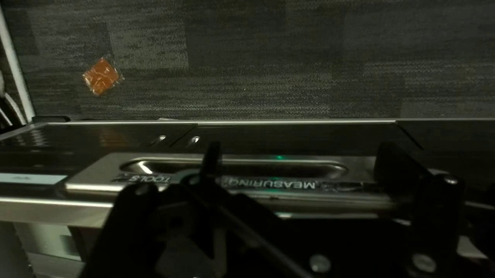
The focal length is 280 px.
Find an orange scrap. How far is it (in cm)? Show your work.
Location: (101, 76)
Opposite edges: (91, 66), (110, 88)
Apparent span = sqrt((110 - 91)^2 + (88 - 66)^2) = 29 px
Actual span: about 10.7 cm
Distance = focal length * actual span / apparent span = 280 * 10.7 / 29 = 103.3 cm
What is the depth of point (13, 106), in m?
1.20
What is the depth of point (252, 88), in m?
1.02
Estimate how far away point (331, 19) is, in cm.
90.4
